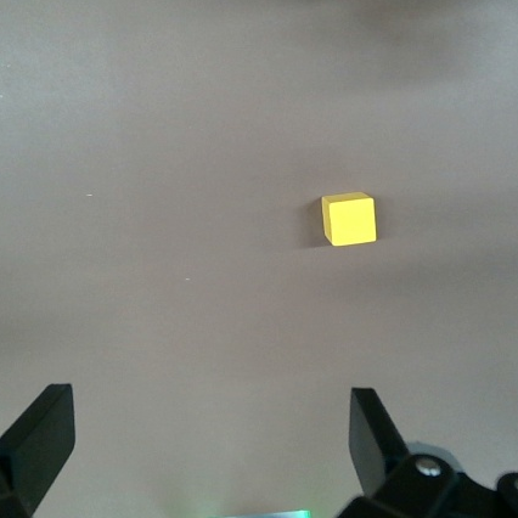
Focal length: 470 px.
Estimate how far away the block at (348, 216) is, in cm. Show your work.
Physical span ≈ 5.7 cm
Opposite edges: (347, 194), (351, 245)
Apparent span = √((351 − 347)² + (245 − 194)²) = 51 px
Depth = focal length × physical span ÷ apparent span = 470 × 5.7 ÷ 51 = 52.5 cm
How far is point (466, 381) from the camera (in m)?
0.615
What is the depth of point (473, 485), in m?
0.106
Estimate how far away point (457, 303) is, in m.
0.590
